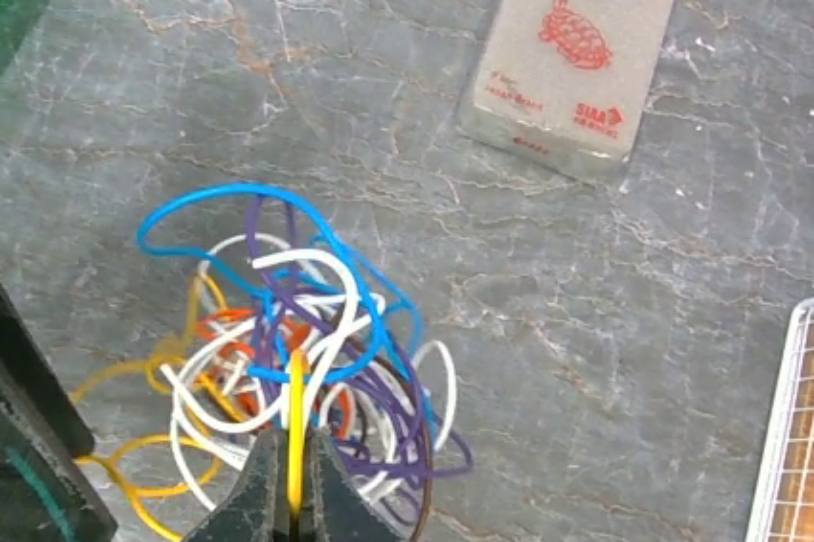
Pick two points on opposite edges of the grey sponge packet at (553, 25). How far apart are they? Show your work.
Actual span ~ 6.9 cm
Edges: (498, 5), (656, 64)
Span in the image = sqrt((656 - 498)**2 + (64 - 5)**2) = 169 px
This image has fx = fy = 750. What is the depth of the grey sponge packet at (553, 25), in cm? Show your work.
Distance from the camera = focal length * actual span / span in the image = 750 * 6.9 / 169 = 30.6 cm
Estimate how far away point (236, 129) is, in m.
0.318
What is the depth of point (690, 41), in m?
0.338
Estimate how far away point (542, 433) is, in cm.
30.5
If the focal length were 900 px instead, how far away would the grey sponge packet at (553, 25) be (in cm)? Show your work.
Distance from the camera = focal length * actual span / span in the image = 900 * 6.9 / 169 = 36.7 cm
